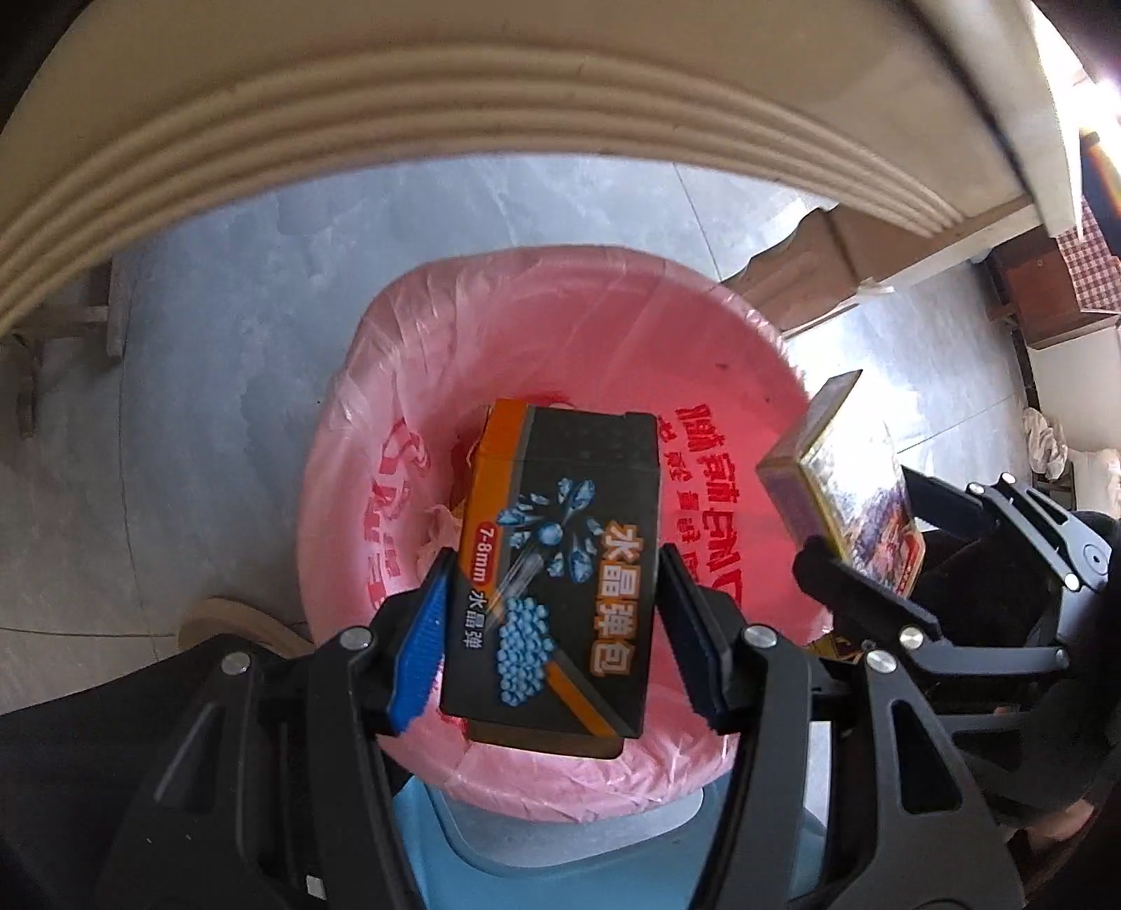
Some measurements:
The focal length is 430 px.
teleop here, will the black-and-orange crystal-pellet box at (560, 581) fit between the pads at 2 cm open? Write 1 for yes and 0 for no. 0
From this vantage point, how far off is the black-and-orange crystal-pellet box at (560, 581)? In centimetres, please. 10.1
